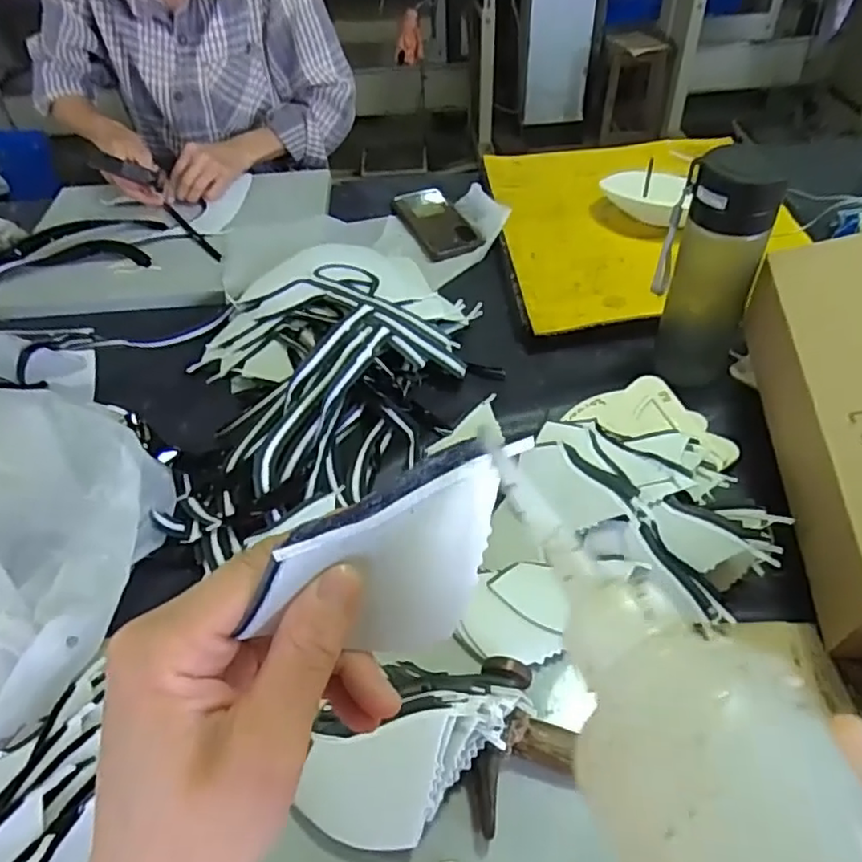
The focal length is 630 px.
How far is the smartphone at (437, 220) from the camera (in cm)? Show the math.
Edge pixels: (413, 192), (460, 255)
Real size across the view ≈ 10.8 cm
Size in the image = √((460 − 413)² + (255 − 192)²) = 79 px
Distance from the camera = focal length × real size ÷ size in the image = 630 × 10.8 ÷ 79 = 86.1 cm
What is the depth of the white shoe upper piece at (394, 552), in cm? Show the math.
Edge pixels: (236, 636), (498, 495)
Real size across the view ≈ 9.6 cm
Size in the image = √((498 − 236)² + (636 − 495)²) = 298 px
Distance from the camera = focal length × real size ÷ size in the image = 630 × 9.6 ÷ 298 = 20.3 cm
